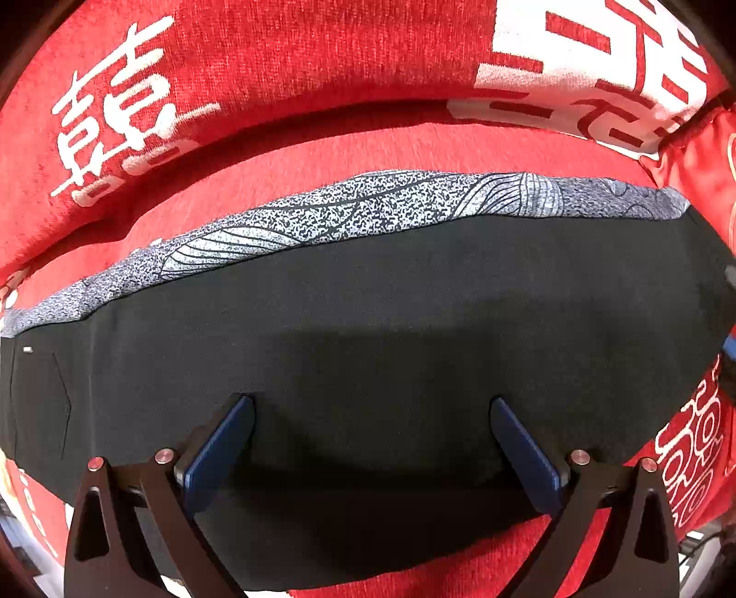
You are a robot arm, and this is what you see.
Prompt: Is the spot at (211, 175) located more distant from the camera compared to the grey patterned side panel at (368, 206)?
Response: Yes.

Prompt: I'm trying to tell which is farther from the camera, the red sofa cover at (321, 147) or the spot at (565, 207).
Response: The red sofa cover at (321, 147).

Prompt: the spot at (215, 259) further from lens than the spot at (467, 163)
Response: No.

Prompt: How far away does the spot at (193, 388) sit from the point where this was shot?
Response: 109 mm.

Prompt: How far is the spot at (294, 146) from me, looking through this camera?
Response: 180 mm.

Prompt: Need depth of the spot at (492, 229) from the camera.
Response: 126 mm.

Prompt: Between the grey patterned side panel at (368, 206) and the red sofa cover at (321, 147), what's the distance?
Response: 96 mm.

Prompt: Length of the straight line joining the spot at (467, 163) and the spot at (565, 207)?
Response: 73 mm.

